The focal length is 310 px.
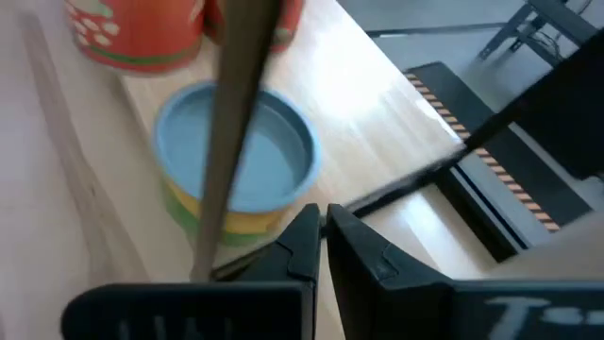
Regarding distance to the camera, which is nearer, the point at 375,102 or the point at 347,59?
the point at 375,102

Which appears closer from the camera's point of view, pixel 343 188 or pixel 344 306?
pixel 344 306

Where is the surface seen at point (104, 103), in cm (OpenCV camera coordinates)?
(-13.3, -4.5, 20.8)

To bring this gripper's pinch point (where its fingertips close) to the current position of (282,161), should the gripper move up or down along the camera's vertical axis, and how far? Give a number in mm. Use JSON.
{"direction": "up", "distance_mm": 23}

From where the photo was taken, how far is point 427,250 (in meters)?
0.223

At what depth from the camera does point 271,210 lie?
0.410ft

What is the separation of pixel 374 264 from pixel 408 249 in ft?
0.556

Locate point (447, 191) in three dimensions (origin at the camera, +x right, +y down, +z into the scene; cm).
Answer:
(12.2, 1.8, 25.2)

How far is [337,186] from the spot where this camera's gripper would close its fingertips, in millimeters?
65

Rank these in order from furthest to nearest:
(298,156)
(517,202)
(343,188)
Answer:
1. (517,202)
2. (343,188)
3. (298,156)

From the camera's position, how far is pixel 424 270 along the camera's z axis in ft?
0.206

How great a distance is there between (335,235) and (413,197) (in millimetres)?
180

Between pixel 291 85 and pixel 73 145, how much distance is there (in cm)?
14.1

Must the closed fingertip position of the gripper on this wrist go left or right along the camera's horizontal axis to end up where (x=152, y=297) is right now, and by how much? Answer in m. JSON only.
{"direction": "left", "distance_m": 0.027}

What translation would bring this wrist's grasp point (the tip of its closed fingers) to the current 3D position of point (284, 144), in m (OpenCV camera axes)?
(-0.018, -0.031, 0.041)

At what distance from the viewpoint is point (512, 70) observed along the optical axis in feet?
7.942

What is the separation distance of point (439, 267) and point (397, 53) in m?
2.087

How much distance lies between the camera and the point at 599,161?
5.920 ft

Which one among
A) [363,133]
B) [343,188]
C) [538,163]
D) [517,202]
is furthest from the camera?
[538,163]

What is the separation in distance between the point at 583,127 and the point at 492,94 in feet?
1.746

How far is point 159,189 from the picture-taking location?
7.37 inches

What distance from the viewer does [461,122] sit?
177.3cm

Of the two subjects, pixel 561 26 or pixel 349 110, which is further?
pixel 561 26

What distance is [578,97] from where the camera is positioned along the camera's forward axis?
1738mm

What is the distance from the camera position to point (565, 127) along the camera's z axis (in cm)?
184.0

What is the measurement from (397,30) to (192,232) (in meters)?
2.434

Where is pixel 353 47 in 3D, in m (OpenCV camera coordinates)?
(0.046, -0.104, 0.262)
